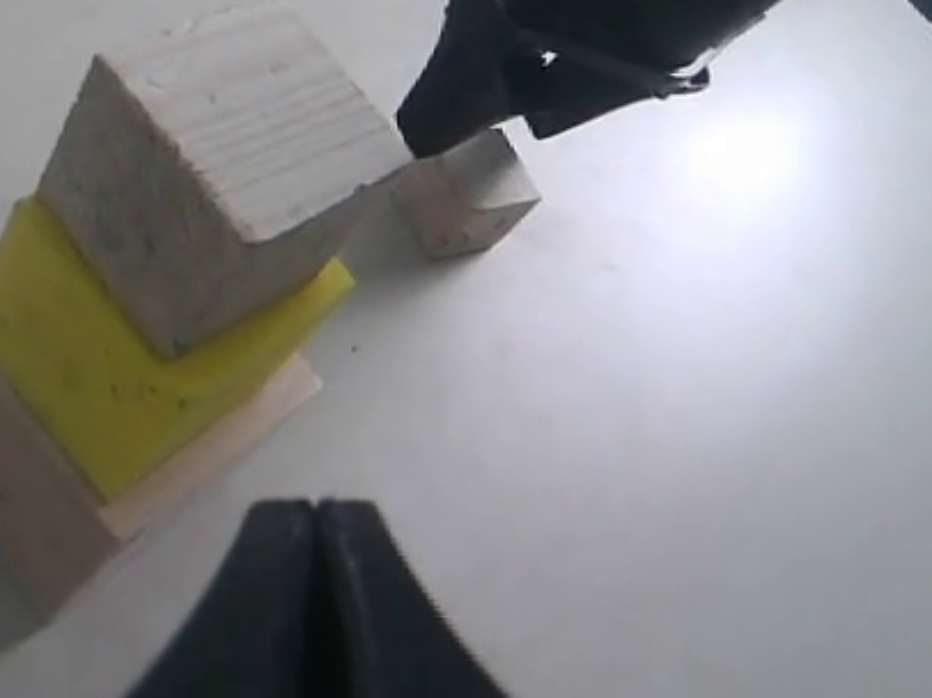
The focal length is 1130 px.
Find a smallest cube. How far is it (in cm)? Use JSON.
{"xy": [467, 198], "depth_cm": 45.0}
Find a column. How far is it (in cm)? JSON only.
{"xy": [157, 313], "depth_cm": 23.7}
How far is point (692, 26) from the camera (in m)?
0.352
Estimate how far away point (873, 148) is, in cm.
67.4
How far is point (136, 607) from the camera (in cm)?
35.6
